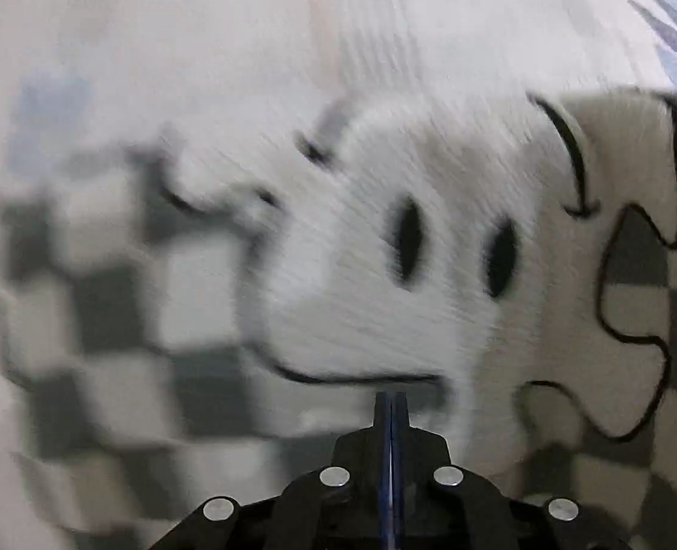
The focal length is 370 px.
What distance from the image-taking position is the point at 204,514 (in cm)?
6.1

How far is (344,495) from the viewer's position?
0.07 metres

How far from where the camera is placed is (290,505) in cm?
6.4

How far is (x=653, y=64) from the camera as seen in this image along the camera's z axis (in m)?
0.21

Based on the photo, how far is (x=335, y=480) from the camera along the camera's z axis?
0.07 metres

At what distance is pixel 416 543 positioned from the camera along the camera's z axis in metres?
0.06

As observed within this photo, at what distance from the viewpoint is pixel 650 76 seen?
207 millimetres
